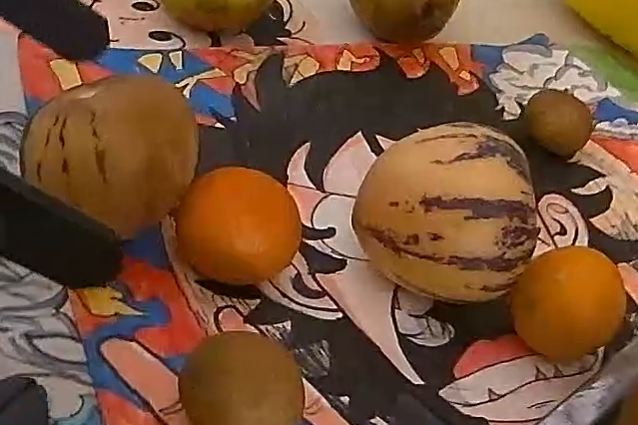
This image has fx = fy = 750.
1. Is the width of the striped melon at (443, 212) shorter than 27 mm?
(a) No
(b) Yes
a
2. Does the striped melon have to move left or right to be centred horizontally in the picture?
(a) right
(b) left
b
